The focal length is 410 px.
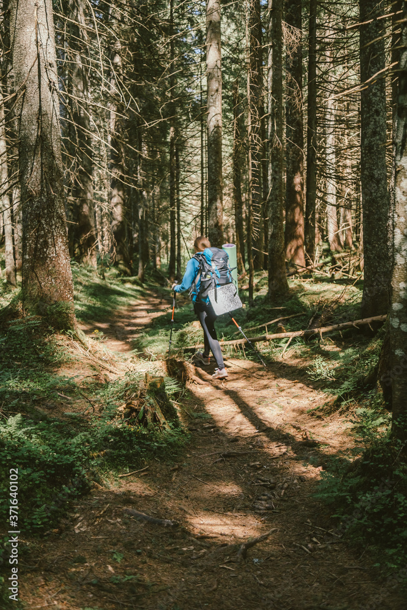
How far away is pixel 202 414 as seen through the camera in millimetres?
6742

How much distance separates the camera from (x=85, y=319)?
43.5 feet

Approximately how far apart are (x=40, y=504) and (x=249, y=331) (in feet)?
23.4

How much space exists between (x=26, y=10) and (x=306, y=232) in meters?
10.7

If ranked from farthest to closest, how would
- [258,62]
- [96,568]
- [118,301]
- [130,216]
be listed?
[130,216] → [118,301] → [258,62] → [96,568]

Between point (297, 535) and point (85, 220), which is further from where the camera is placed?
point (85, 220)

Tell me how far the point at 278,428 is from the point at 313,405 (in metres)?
0.78

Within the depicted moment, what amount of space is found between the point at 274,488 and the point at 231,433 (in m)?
1.51

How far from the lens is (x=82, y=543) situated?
3367mm

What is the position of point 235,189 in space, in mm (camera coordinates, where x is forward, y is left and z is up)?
(12570, -981, 3509)

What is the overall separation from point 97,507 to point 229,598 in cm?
142

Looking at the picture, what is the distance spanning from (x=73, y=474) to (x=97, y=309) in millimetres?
10714

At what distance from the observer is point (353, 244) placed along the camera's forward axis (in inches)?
845

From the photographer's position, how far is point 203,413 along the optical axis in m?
6.77

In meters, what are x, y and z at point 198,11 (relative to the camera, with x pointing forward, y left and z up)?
(15.03, 0.20, 10.64)

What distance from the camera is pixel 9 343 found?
6359 mm

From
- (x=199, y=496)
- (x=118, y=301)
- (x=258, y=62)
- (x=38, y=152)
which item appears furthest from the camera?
(x=118, y=301)

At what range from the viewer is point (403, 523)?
326 cm

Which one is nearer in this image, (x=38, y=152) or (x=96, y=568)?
(x=96, y=568)

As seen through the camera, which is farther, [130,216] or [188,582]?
[130,216]

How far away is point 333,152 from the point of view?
45.3ft

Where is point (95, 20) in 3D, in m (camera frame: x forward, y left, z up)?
(6.92, 1.80, 4.75)

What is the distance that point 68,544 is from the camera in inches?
131
